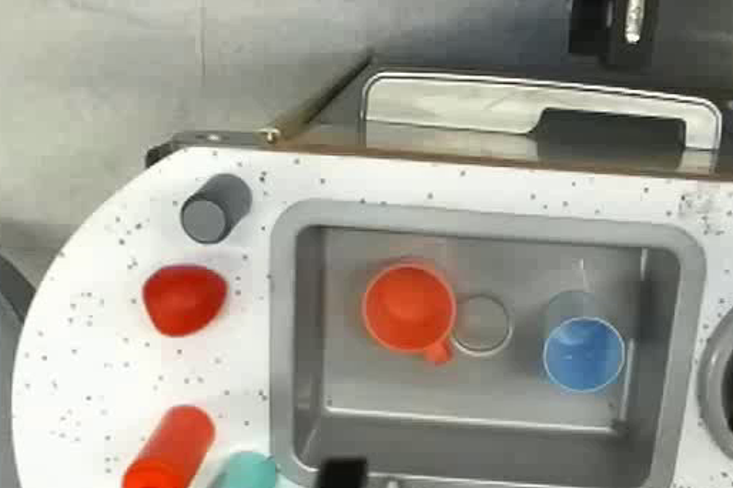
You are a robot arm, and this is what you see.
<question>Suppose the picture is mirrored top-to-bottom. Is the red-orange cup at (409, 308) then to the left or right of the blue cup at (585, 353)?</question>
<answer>left</answer>
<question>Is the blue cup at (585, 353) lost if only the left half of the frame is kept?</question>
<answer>yes</answer>
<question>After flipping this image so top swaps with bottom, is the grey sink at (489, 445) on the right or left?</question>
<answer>right</answer>
